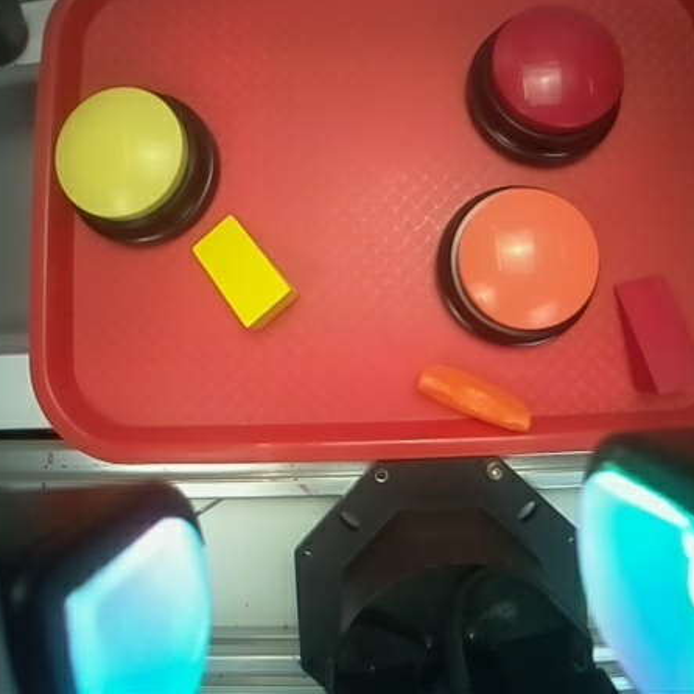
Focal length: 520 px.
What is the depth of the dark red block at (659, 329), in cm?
30.0
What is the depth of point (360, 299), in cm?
29.6
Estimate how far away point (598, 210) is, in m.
0.305
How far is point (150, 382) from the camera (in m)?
0.290
